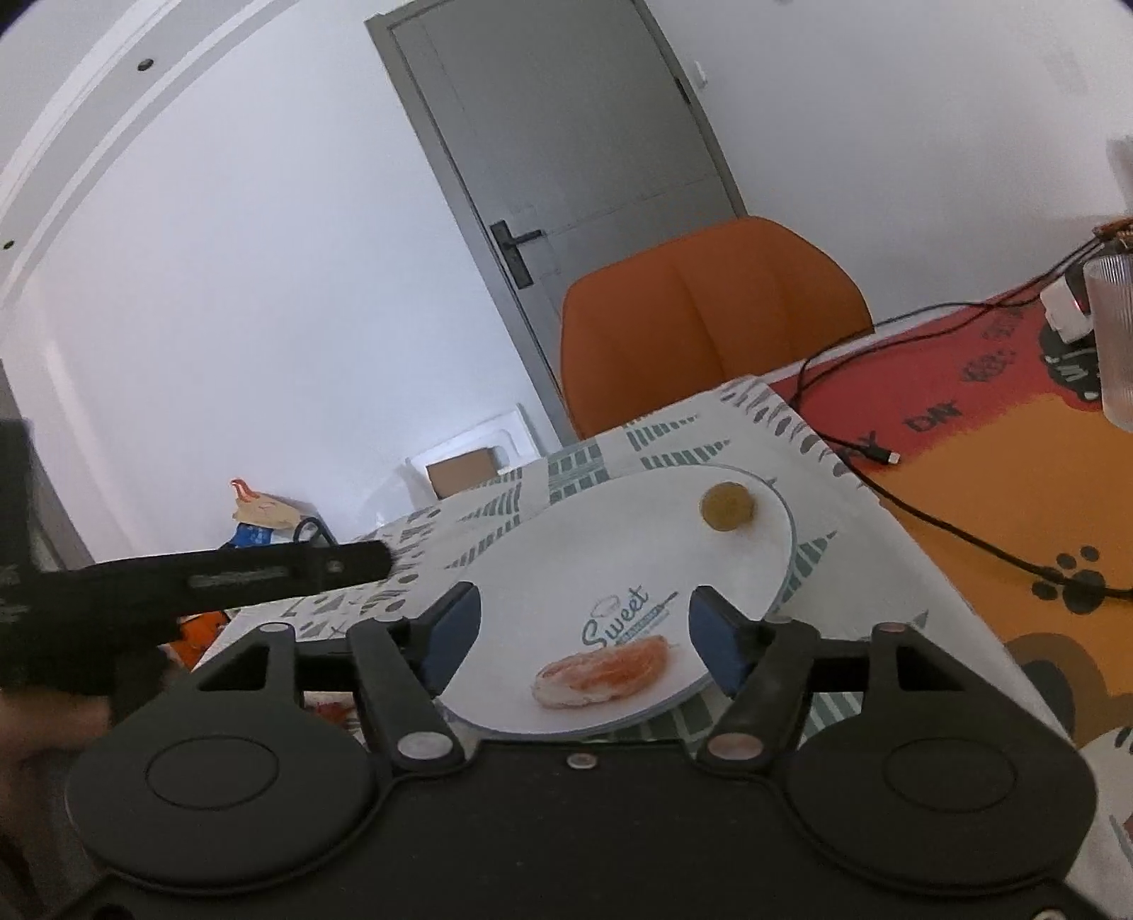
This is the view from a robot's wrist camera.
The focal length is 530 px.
If you ran np.fliplr on the photo, which side would the white plate at x=763, y=565 appear on, right or left?
=> left
Panning which way, left or right, would bring the white plate at x=763, y=565 through the centre of the view before it exits?
=> right
